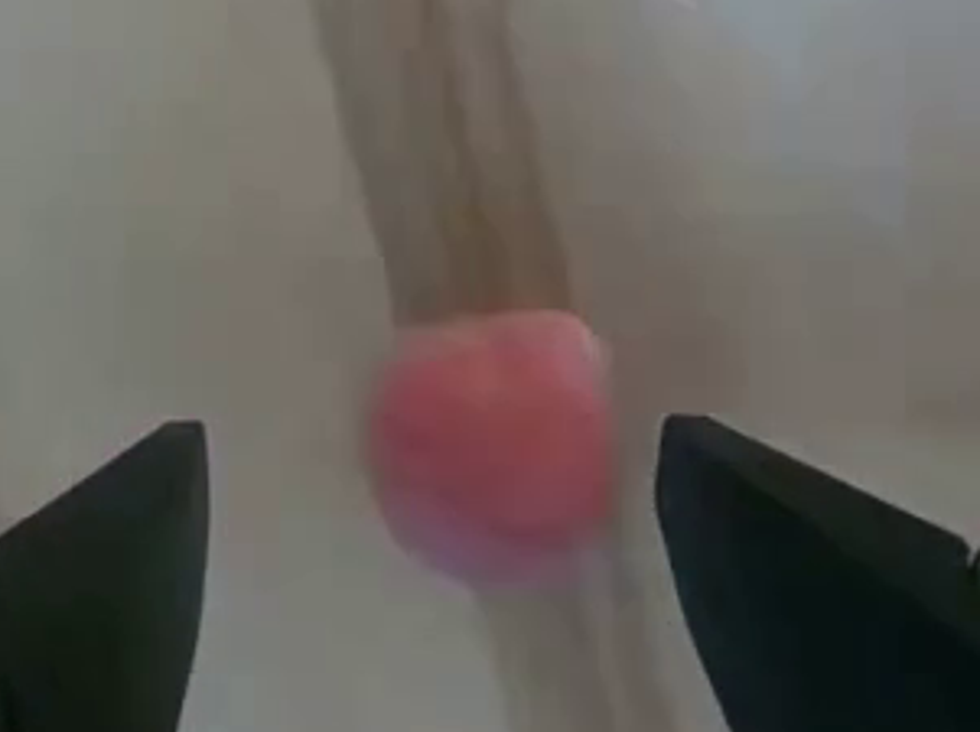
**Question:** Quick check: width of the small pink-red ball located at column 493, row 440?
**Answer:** 2.8 centimeters

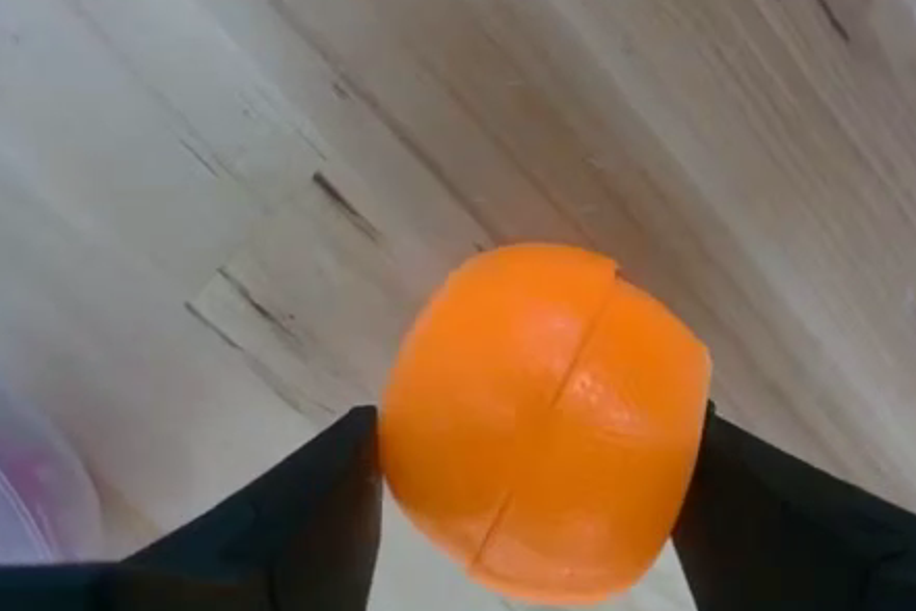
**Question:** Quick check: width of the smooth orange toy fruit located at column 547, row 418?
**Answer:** 4.3 centimeters

